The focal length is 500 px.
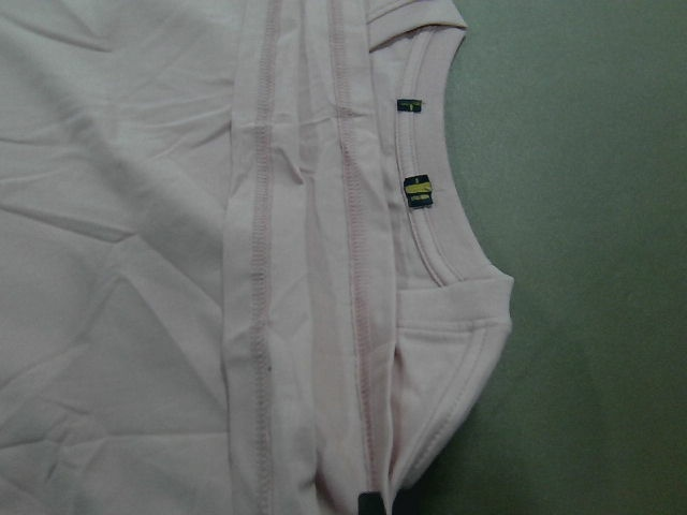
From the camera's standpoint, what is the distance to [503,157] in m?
0.244

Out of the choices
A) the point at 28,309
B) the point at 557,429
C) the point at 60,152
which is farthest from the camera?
the point at 60,152

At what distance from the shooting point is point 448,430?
0.186 m

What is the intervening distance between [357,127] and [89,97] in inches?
5.64

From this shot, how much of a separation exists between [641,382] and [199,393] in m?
0.186

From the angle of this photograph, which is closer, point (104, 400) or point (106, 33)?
point (104, 400)

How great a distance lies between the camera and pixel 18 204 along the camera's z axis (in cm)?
24.0

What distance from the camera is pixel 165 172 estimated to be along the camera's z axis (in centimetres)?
24.2

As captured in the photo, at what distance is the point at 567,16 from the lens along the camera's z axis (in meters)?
0.273

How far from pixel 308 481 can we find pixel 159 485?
0.063 m

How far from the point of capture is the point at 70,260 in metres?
0.231

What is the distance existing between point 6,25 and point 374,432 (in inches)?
11.72

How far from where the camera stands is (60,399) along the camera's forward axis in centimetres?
21.0

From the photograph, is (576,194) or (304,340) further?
(576,194)

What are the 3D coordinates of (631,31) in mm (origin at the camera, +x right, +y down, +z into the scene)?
(156, -122, 269)

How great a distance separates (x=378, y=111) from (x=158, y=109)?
115mm

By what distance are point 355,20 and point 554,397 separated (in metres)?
0.213

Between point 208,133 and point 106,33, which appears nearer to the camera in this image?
point 208,133

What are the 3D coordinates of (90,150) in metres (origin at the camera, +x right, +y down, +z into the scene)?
(-0.127, -0.053, 0.248)

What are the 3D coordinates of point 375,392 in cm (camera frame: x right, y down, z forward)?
(1.2, 5.4, 19.7)

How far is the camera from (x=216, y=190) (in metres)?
0.241

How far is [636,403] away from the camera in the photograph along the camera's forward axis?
204 millimetres

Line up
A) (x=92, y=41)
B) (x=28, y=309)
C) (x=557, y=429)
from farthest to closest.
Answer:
(x=92, y=41)
(x=28, y=309)
(x=557, y=429)
